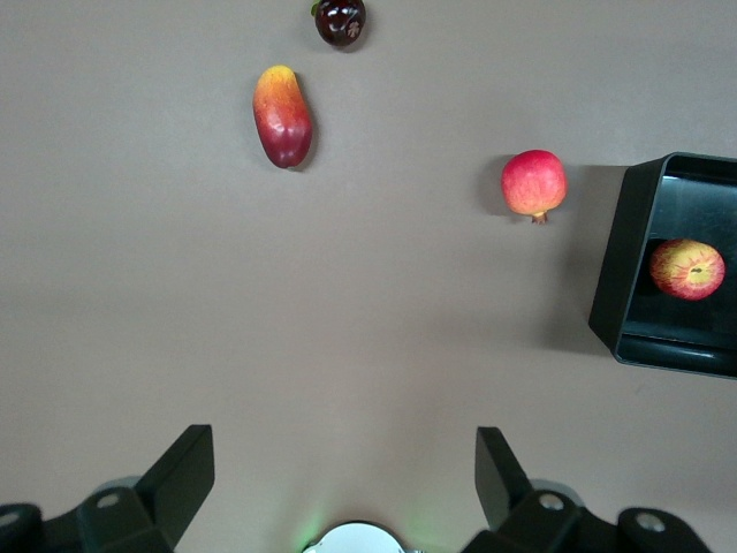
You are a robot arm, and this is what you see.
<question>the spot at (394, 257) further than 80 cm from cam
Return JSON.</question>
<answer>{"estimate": false}</answer>
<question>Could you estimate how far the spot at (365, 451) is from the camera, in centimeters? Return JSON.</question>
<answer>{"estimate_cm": 67.7}</answer>
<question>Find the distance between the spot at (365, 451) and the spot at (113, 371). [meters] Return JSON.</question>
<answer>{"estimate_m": 0.404}</answer>
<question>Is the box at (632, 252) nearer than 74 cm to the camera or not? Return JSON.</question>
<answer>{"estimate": true}</answer>
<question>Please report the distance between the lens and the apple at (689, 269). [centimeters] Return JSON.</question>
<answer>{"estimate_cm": 52.3}</answer>
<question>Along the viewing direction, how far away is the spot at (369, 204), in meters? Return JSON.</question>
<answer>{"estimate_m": 0.600}</answer>
